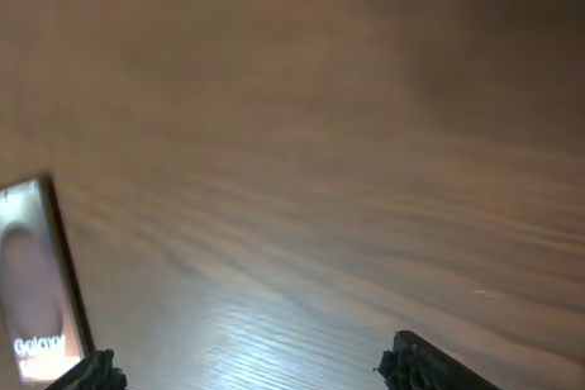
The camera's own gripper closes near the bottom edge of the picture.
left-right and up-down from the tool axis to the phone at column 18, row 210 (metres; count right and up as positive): -0.181, -0.056
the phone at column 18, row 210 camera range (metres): 0.334
